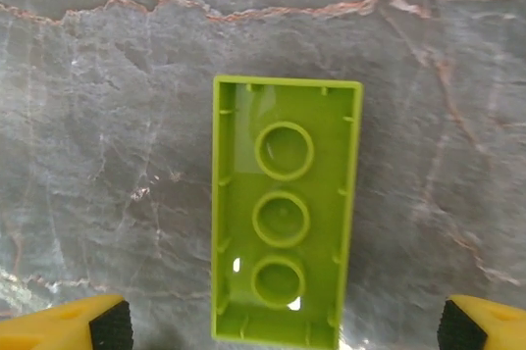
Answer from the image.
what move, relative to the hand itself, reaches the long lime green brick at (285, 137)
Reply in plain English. The long lime green brick at (285, 137) is 0 millimetres left, 40 millimetres up and 16 millimetres forward.
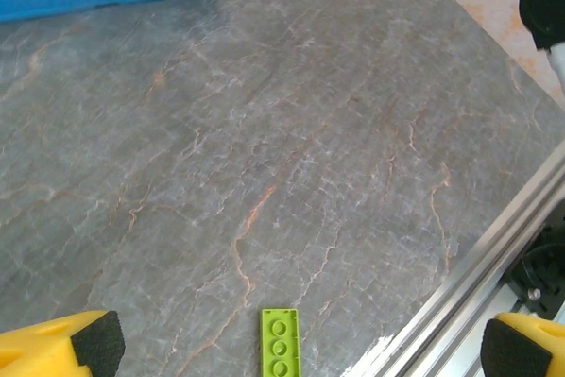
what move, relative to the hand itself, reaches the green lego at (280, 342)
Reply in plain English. The green lego at (280, 342) is 19 millimetres left, 180 millimetres down and 158 millimetres forward.
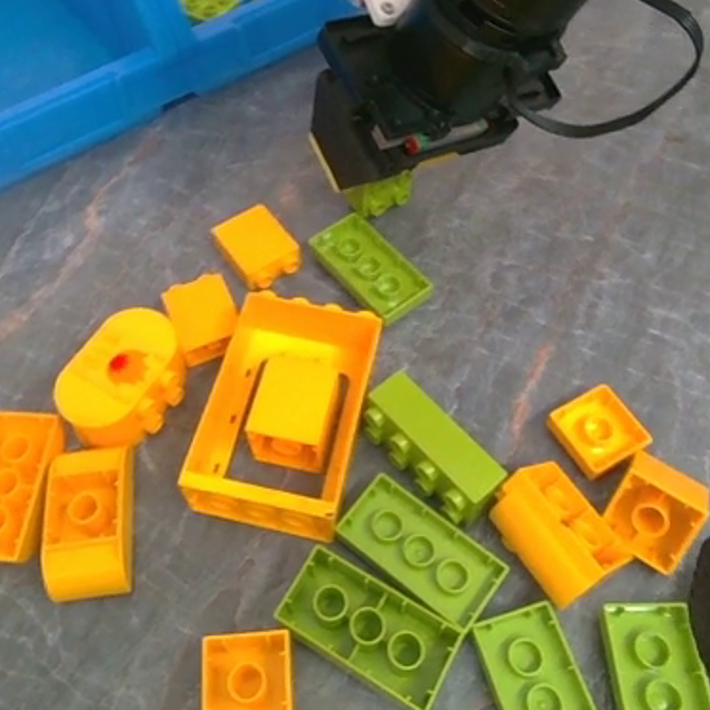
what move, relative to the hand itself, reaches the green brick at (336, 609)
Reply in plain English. The green brick at (336, 609) is 3 millimetres right, 168 millimetres down and 134 millimetres forward.
